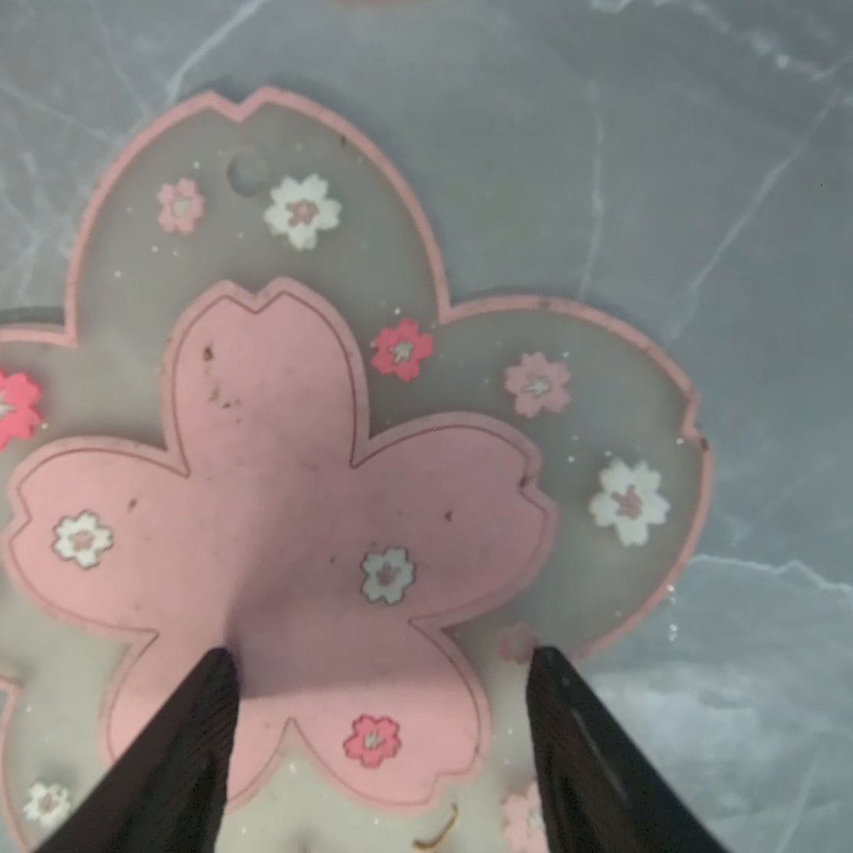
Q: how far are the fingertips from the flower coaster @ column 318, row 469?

4 centimeters.

